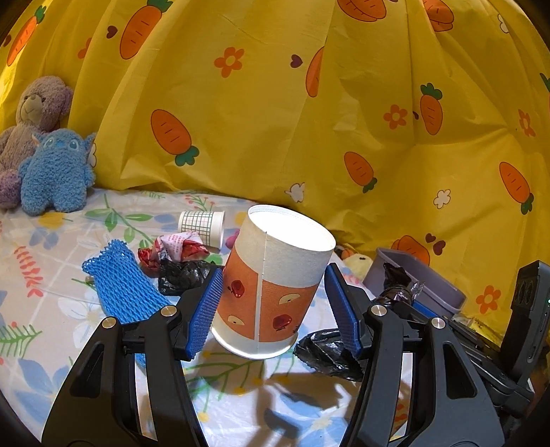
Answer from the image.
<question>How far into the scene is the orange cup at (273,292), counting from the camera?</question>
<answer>4.0 inches.</answer>
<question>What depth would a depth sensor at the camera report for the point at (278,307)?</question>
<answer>4.1 inches.</answer>
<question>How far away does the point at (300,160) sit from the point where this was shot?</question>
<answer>19.6 inches.</answer>
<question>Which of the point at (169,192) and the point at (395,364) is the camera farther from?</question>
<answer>The point at (169,192).</answer>
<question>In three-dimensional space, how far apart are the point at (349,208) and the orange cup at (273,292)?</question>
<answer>25.9 inches.</answer>
